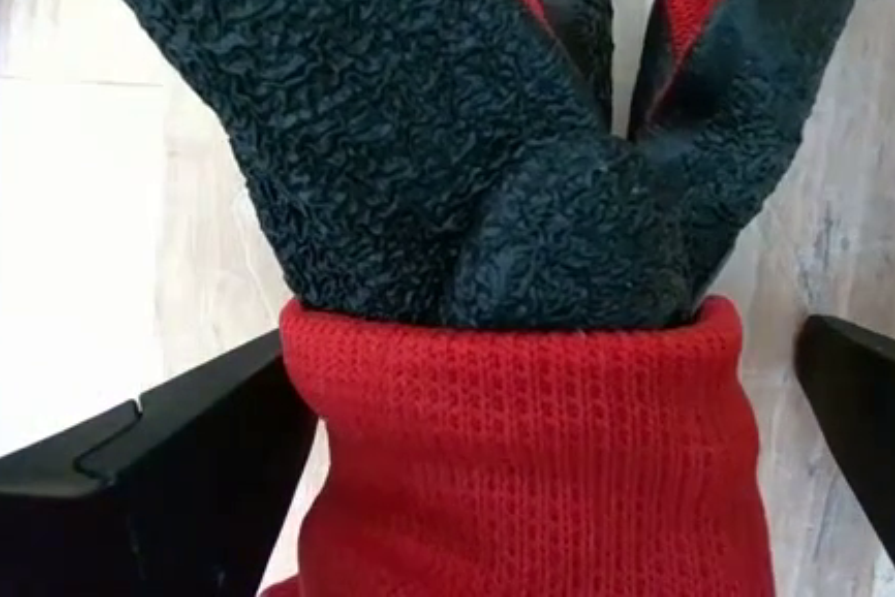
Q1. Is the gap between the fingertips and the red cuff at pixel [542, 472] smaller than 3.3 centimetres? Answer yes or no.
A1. No

